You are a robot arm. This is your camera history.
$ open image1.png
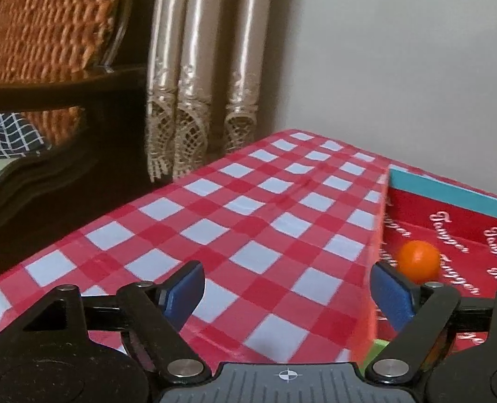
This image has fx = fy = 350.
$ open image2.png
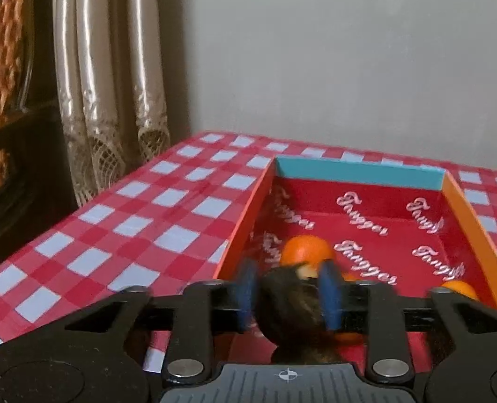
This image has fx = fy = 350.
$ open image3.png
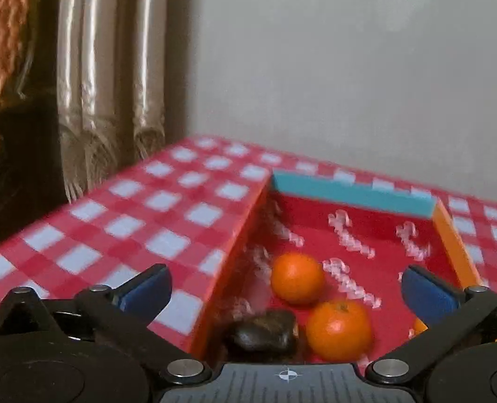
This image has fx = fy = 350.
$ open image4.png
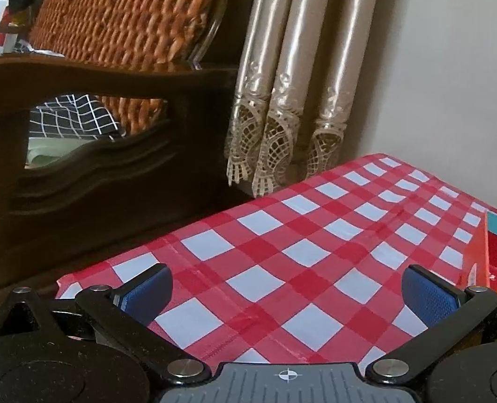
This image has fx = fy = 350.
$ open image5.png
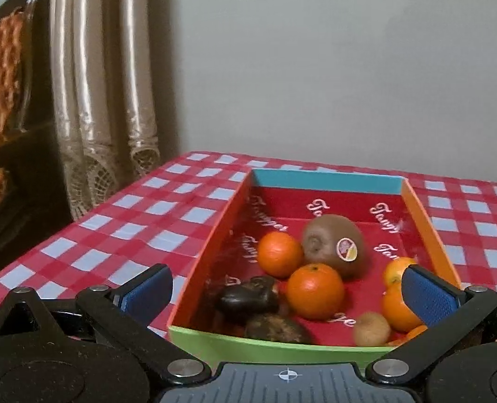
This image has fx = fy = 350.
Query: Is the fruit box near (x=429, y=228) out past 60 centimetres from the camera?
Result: no
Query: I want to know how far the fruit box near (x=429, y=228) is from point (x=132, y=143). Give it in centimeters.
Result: 54.4 centimetres
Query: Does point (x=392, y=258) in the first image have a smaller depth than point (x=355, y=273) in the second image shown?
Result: no
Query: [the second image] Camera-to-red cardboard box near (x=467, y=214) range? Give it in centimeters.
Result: 22.7 centimetres
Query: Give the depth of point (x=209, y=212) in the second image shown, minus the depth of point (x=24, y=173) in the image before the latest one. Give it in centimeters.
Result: -14.8 centimetres
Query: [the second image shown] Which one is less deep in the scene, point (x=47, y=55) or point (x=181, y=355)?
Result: point (x=181, y=355)
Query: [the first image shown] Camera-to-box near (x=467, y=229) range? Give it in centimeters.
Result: 32.0 centimetres
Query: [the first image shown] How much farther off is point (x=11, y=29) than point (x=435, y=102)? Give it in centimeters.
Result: 38.5 centimetres
